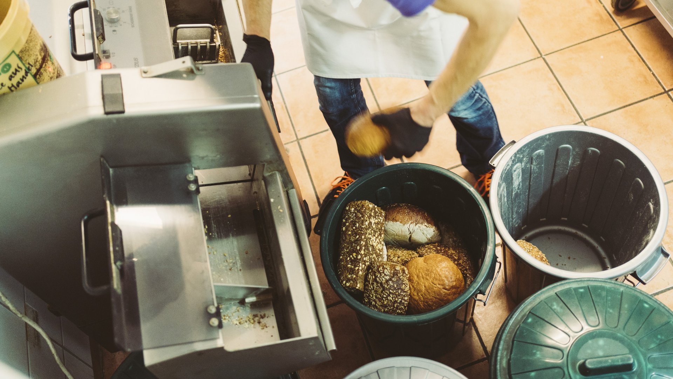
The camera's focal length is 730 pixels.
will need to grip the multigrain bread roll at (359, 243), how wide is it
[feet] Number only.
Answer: 0.4
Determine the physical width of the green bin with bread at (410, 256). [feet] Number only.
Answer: 1.5
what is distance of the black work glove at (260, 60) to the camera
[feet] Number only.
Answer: 6.2
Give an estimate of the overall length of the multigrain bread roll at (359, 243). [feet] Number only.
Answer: 0.8
